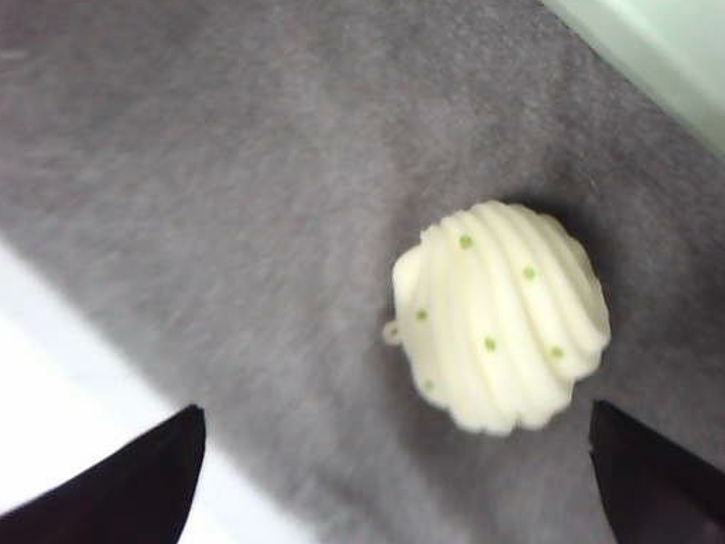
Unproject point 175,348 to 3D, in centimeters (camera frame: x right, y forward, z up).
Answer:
(-5.5, 19.2, -2.3)

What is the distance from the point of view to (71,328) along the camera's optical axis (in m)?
0.20

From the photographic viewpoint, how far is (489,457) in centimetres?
17.9

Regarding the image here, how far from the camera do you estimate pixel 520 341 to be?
14.6 cm

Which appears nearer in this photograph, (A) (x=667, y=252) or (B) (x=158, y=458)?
(B) (x=158, y=458)

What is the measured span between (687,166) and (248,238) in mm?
124

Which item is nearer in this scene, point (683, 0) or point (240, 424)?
point (683, 0)

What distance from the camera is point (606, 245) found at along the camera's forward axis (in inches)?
6.81

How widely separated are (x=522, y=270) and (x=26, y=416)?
0.505 ft

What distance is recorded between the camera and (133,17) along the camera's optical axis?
190mm

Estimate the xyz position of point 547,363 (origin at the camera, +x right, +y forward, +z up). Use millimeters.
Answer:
(43, 147, -22)

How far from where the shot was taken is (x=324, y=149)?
0.602 ft

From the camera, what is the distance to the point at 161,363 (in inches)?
7.57

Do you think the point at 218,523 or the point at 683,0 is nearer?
the point at 683,0

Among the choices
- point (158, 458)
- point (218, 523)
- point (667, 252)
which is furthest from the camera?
point (218, 523)

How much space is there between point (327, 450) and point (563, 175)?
103 mm

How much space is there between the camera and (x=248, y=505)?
19.0cm

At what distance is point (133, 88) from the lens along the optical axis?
191 mm

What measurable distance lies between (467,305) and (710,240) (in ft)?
0.24

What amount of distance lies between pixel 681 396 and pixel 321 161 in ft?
0.39

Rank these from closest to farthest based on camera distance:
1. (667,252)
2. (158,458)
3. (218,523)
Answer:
1. (158,458)
2. (667,252)
3. (218,523)

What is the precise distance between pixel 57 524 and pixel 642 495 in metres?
0.08

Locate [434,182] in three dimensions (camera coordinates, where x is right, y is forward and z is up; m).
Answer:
(0.020, 0.179, 0.025)
